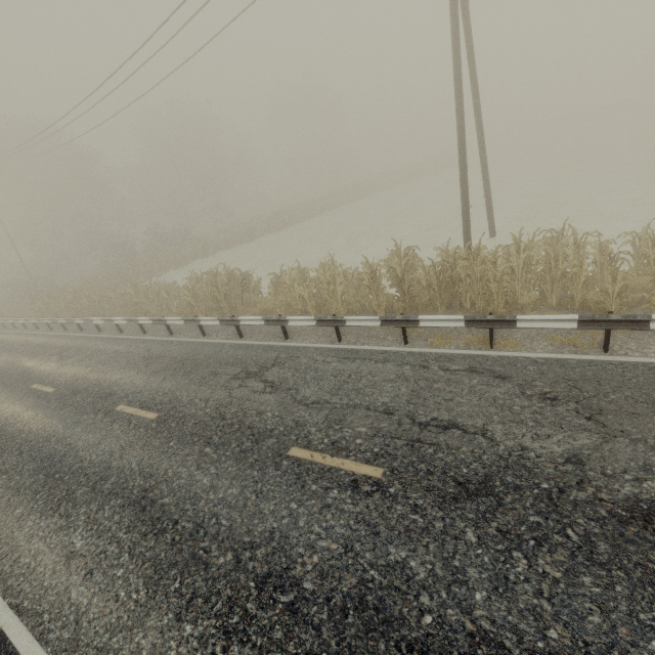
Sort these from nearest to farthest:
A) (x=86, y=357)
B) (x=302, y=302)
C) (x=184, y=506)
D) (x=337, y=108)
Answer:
(x=184, y=506) → (x=302, y=302) → (x=86, y=357) → (x=337, y=108)

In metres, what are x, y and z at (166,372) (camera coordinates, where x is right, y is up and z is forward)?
(-4.99, -1.38, 10.15)

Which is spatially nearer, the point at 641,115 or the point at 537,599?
the point at 537,599

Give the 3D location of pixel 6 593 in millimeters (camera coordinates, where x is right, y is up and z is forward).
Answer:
(-4875, -4036, 4977)

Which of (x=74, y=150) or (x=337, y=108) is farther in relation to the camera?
(x=337, y=108)

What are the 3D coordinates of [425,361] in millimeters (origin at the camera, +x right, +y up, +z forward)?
(2204, -773, 7387)

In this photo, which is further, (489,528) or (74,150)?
(74,150)

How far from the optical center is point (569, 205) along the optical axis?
18031mm

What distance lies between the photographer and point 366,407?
21.1ft

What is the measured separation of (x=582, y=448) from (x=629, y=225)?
13.8m

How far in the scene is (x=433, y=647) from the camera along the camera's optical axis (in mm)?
3197

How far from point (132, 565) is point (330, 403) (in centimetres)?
401

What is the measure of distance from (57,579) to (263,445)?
348cm

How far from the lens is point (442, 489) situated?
4.54m

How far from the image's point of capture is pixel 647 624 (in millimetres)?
2957

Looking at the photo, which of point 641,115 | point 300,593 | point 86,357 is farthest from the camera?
point 641,115

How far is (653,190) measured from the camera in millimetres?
16641

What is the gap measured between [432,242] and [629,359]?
13772 millimetres

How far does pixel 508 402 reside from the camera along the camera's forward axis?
567 cm
